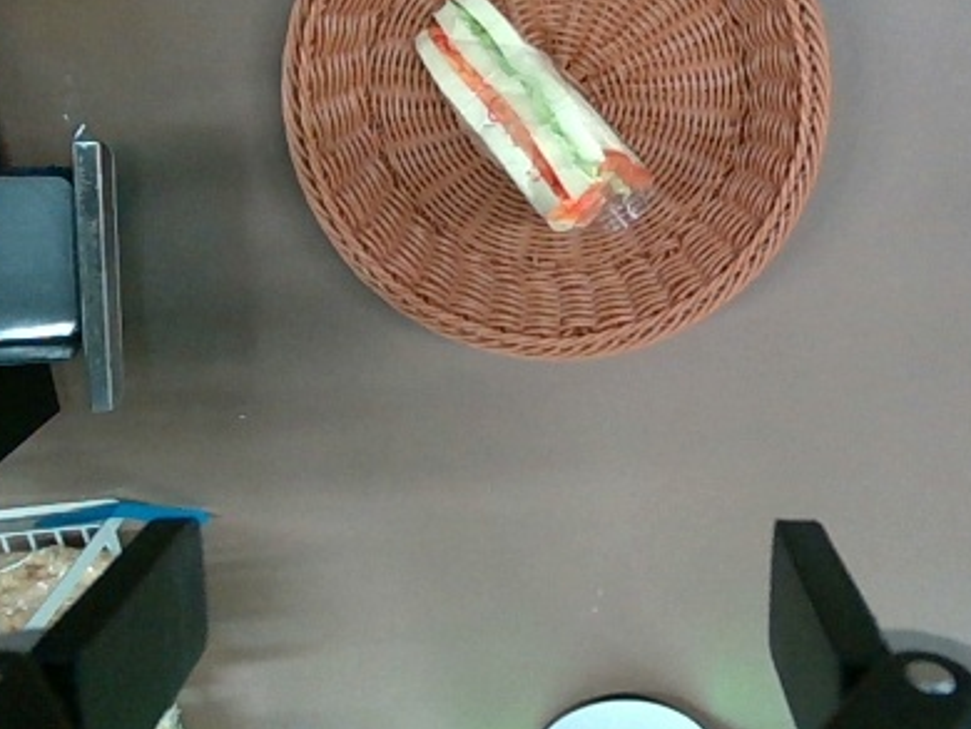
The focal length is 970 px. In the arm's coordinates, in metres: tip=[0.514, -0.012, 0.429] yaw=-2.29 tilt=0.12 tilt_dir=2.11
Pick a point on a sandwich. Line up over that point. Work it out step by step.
Sandwich: at (529, 113)
Going straight down, the gripper lands at: (560, 159)
Offset right in the image ≈ -0.016 m
Offset up in the image ≈ 0.019 m
Image right, in the arm's axes = (cos(yaw), sin(yaw)) = (cos(-2.29), sin(-2.29)) = (-0.659, -0.752)
Image up, in the arm's axes = (-sin(yaw), cos(yaw)) = (0.752, -0.659)
Move = offset right * image right + offset up * image up = -0.016 * (-0.659, -0.752) + 0.019 * (0.752, -0.659) = (0.025, 0.000) m
New position = tip + move = (0.514, -0.012) + (0.025, 0.000) = (0.539, -0.012) m
Distance to move = sqrt(0.025^2 + 0.000^2) = 0.025 m
Lined up before moving (within 0.02 m)? 0.025 >= 0.02, so no
